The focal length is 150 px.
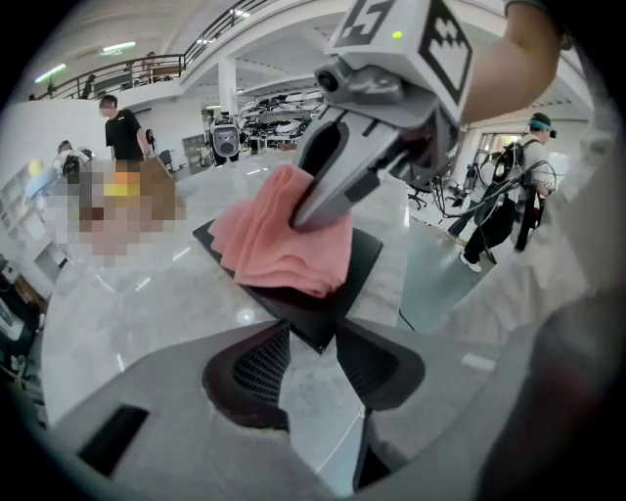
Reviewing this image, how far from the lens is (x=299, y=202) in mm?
124

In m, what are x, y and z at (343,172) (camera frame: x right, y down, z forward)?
(0.024, -0.056, 0.104)

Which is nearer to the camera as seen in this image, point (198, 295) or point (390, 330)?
point (390, 330)

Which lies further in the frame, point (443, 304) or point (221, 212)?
point (443, 304)

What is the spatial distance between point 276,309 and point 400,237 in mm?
213

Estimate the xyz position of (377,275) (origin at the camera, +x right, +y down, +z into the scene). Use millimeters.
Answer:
(75, 34, 162)

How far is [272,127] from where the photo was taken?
2.102 metres

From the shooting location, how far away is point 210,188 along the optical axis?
331mm

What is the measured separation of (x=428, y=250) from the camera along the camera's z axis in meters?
1.664

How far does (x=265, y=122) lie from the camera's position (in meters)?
2.180

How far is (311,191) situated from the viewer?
119 millimetres

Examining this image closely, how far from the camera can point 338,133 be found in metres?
0.117

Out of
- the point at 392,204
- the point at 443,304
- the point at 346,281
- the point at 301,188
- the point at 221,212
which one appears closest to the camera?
the point at 301,188

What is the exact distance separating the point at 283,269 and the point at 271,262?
0.012 meters

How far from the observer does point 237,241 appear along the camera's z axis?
0.401 ft

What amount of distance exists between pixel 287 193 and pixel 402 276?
160 millimetres

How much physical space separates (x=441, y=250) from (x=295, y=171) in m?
2.413
